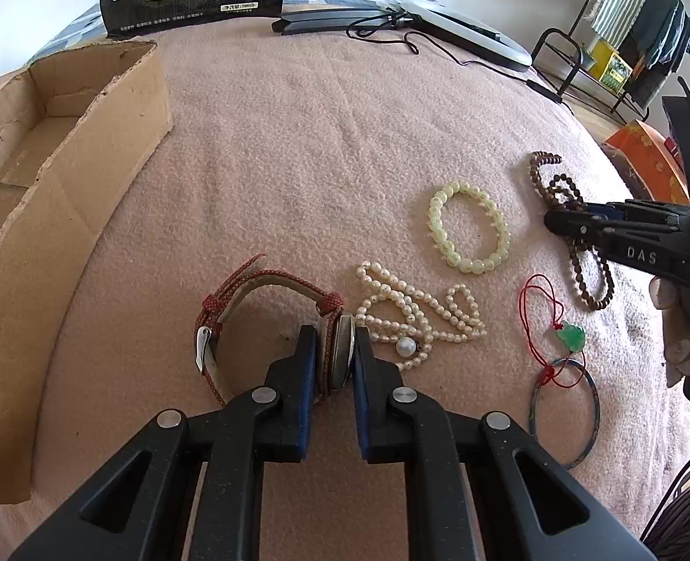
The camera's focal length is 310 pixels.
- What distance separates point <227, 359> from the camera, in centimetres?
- 12 centimetres
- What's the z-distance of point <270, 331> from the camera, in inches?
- 5 inches
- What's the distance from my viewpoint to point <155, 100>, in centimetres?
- 13 centimetres
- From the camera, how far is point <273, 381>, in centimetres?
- 8 centimetres
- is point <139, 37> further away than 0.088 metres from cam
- yes
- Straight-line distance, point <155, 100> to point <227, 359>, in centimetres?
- 15 centimetres
